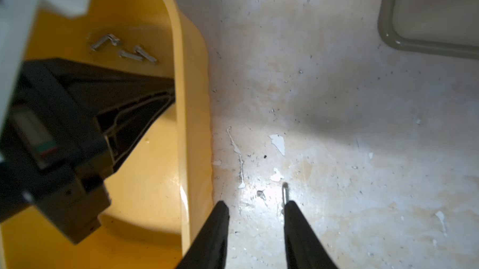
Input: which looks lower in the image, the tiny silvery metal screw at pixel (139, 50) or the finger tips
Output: the finger tips
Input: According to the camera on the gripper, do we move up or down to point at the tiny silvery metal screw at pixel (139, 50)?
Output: up
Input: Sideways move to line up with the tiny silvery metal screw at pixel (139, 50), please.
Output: left 0.109 m
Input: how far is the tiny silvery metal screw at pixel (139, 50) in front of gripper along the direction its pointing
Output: 0.118 m
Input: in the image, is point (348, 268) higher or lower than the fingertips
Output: lower
